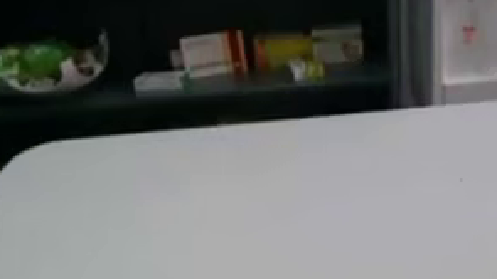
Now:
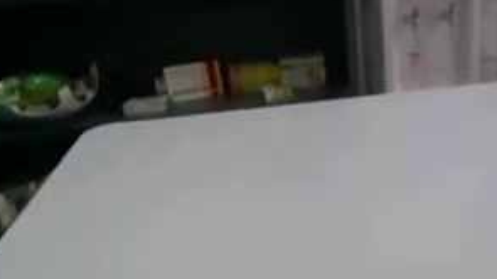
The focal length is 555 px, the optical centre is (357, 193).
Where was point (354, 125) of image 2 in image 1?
[415, 160]
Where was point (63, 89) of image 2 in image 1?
[65, 62]
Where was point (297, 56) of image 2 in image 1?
[331, 26]
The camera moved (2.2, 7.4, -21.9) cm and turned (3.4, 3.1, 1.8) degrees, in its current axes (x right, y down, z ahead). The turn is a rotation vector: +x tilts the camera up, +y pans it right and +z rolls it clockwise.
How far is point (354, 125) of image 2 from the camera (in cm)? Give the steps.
Match in image 1: (415, 160)
Lens distortion: small
With the camera's turn undone = (415, 160) rotated by (-3.4, -3.1, -1.8) degrees = (384, 192)
Shift in y = 192 - 125 = 67 px
Pixels from centre = 192 - 193 = -1 px
Depth = (focal length * move down - pixels from centre * move ahead) / shift = (555 * 7.4 - (-1) * (-21.9)) / 67 = (4107 - 21.9) / 67 = 4085.1 / 67 = 61.0 cm
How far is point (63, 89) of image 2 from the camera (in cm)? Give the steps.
Match in image 1: (65, 62)
Lens distortion: small
With the camera's turn undone = (65, 62) rotated by (-3.4, -3.1, -1.8) degrees = (26, 103)
Shift in x = 26 - 63 = -37 px
Pixels from centre = 26 - 357 = -331 px
Depth = (focal length * move right - pixels from centre * move ahead) / shift = (555 * 2.2 - (-331) * (-21.9)) / (-37) = (1221 - 7248.9) / (-37) = -6027.9 / (-37) = 162.9 cm
